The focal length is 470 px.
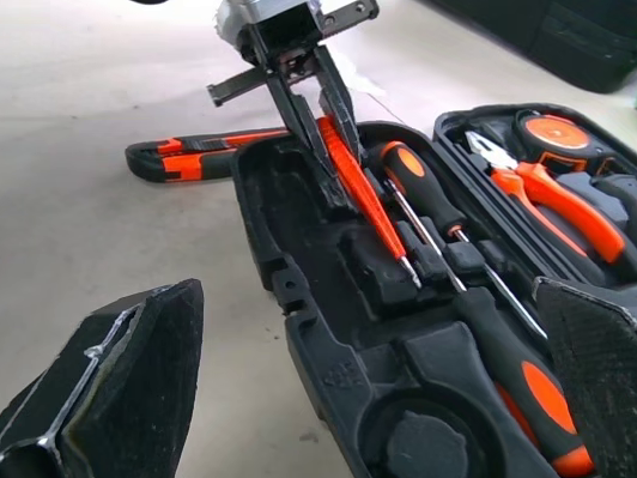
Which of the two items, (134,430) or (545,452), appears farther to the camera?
(545,452)

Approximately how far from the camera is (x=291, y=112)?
283 mm

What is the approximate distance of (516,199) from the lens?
28.7 cm

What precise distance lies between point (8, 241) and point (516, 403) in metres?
0.272

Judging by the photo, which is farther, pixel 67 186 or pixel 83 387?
pixel 67 186

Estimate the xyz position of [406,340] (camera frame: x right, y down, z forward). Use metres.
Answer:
(0.041, 0.047, 0.218)

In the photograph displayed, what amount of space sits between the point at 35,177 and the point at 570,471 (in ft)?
1.073

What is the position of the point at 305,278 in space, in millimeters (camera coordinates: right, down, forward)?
(-6, 21, 247)

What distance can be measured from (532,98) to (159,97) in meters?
0.325

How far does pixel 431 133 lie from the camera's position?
0.374 m

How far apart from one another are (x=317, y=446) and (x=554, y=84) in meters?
0.419

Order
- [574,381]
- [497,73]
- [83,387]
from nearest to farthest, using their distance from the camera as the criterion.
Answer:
[83,387], [574,381], [497,73]

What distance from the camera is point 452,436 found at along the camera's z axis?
0.633ft

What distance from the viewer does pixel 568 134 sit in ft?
1.106

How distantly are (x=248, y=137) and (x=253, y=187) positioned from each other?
5.2 cm

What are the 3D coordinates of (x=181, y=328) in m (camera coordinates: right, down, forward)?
(-0.025, 0.017, 0.087)

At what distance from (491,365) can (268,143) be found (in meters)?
0.180

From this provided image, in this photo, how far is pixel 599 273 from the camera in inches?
10.05

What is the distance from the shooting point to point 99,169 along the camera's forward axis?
307mm

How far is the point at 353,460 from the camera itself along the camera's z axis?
17.5cm

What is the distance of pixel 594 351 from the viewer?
80mm

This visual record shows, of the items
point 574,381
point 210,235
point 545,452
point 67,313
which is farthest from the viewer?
point 210,235

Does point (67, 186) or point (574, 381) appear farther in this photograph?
point (67, 186)
